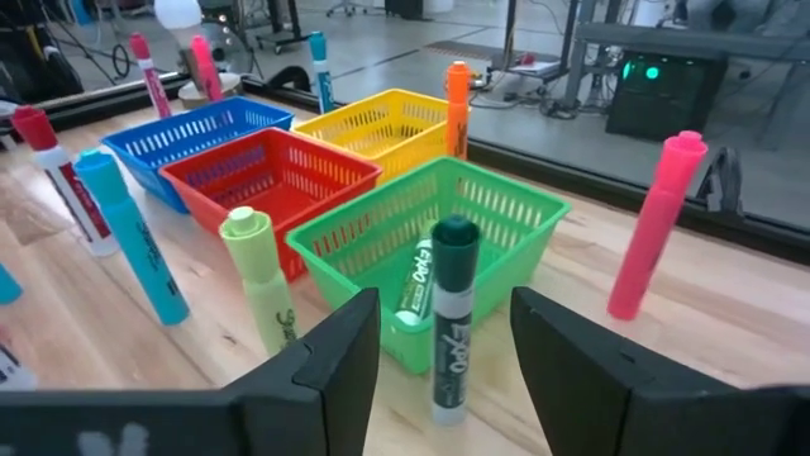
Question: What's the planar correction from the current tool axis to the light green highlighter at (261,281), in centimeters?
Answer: 6.8 cm left, then 2.1 cm down

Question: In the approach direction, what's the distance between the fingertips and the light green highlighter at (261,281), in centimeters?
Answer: 4.9 cm

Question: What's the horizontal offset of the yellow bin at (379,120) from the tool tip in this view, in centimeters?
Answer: 4.3 cm left

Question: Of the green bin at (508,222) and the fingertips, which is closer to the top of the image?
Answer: the green bin at (508,222)

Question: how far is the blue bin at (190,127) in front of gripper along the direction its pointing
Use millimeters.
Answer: 361 mm

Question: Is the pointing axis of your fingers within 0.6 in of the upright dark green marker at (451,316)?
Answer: no

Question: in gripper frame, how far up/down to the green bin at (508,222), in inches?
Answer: 1.8 in down

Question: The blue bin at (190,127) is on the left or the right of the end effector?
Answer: left

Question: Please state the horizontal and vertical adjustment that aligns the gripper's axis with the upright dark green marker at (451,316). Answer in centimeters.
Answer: 0.7 cm right, then 3.3 cm down

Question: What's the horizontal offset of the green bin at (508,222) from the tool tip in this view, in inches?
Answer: 2.5 in right

